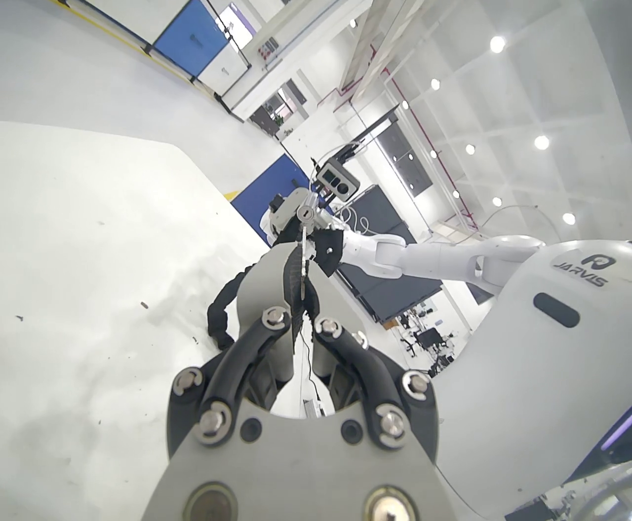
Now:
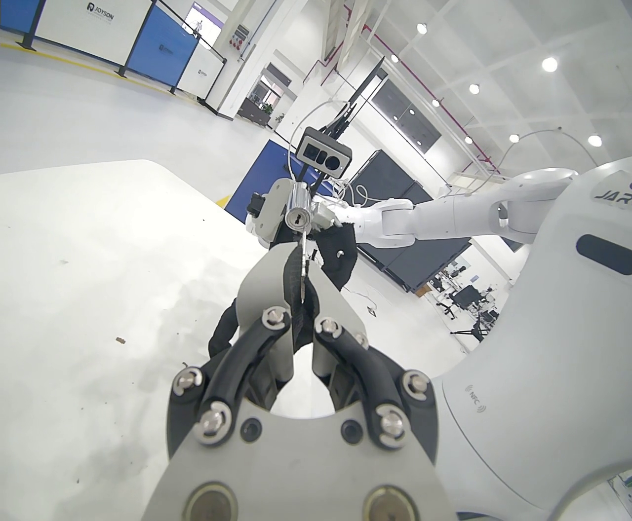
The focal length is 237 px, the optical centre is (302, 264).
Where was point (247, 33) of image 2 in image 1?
[277, 46]
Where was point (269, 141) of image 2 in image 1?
[284, 155]
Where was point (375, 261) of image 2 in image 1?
[351, 287]
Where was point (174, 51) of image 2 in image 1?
[203, 44]
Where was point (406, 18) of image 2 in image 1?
[423, 71]
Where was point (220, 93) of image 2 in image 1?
[238, 95]
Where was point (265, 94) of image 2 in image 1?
[279, 107]
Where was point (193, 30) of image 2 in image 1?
[225, 28]
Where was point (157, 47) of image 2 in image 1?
[188, 35]
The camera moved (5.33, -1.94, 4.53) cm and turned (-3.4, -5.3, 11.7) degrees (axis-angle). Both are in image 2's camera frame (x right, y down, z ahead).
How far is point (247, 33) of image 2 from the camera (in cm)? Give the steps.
Same point in image 1: (277, 46)
Lens distortion: too large to triangulate
Estimated depth ≈ 429.2 cm
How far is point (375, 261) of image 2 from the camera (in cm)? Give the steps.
Same point in image 1: (351, 287)
Lens distortion: small
Corrected for the turn = (351, 287) rotated by (3.4, 5.3, -11.7) degrees = (376, 260)
Parallax in x = 376 - 375 = 1 px, too small to triangulate
Estimated depth ≈ 474.3 cm
